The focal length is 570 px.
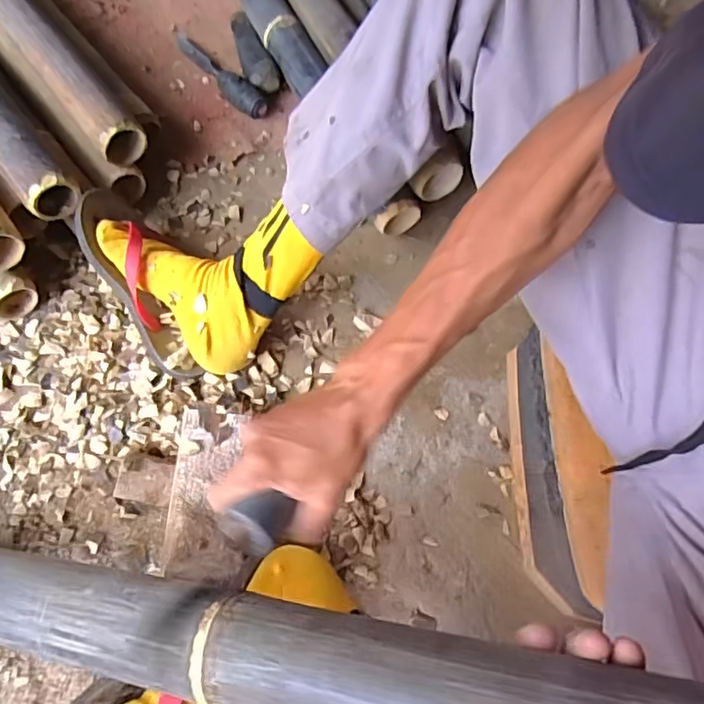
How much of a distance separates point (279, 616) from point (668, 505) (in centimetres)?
26.6

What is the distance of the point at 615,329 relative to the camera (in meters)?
0.42

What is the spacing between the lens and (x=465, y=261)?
36.5 cm

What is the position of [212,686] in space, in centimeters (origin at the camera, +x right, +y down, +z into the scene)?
(-7.6, 17.9, 30.8)

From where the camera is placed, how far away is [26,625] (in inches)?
14.29

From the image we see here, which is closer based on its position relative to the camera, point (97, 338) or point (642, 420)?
point (642, 420)

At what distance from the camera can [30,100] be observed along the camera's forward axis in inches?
27.27

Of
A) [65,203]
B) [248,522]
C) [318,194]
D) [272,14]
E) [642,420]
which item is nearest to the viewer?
[248,522]

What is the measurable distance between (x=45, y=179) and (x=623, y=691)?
1.972ft

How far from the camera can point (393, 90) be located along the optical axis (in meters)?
0.45

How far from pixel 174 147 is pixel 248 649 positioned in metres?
0.61

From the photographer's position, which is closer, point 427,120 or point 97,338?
point 427,120

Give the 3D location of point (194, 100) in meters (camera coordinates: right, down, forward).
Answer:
(-0.224, -0.357, 0.767)

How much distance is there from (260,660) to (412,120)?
393 mm

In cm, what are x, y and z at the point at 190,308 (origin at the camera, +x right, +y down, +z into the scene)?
(-16.5, -4.5, 55.8)

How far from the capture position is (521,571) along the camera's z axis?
0.57 metres

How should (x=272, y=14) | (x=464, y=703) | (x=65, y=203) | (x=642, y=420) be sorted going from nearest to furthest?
(x=464, y=703)
(x=642, y=420)
(x=65, y=203)
(x=272, y=14)

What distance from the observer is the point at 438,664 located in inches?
10.84

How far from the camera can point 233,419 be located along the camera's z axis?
522 millimetres

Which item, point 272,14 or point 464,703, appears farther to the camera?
point 272,14

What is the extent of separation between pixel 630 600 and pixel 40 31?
2.682 feet

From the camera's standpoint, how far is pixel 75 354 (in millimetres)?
590

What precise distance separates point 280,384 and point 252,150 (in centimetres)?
33.2
